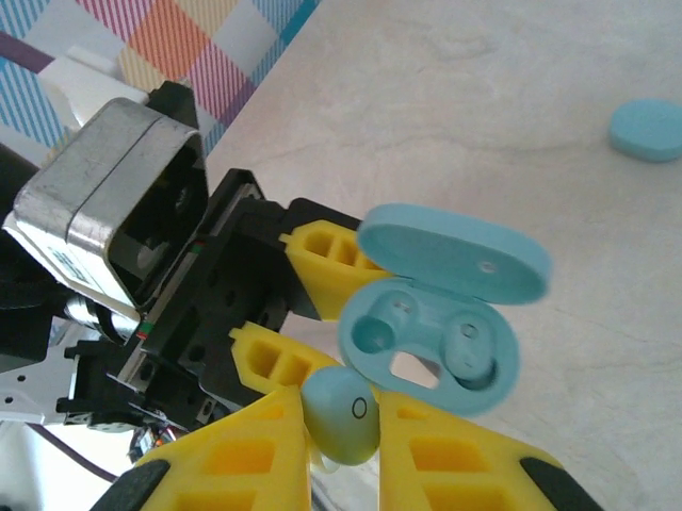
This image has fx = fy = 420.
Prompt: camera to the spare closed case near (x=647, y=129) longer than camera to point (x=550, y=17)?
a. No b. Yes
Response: a.

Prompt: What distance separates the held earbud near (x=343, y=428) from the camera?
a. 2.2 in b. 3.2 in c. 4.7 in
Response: b.

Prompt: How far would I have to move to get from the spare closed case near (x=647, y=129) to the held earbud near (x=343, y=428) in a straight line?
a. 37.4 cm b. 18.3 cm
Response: a.

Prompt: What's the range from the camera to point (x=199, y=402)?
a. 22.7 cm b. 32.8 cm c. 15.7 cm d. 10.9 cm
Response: c.

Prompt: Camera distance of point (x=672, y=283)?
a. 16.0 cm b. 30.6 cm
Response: b.

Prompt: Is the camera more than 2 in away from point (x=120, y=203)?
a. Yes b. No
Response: a.

